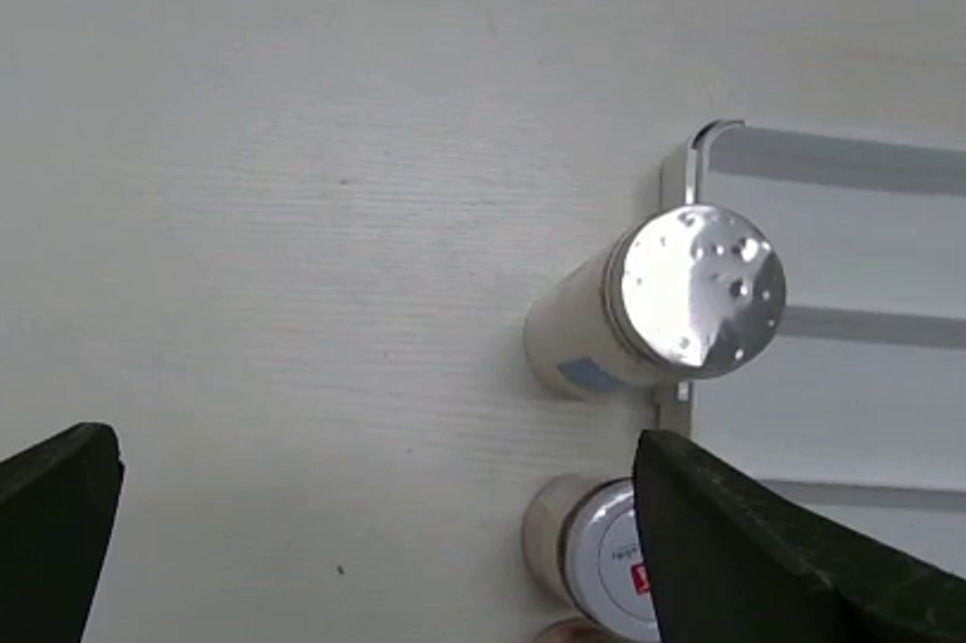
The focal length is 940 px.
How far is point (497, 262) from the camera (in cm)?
45.6
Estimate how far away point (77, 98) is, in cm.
44.7
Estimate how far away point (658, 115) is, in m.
0.471
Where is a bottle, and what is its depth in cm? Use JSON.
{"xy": [582, 554], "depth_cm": 35.2}
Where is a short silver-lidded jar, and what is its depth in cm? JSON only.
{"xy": [684, 300], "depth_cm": 30.6}
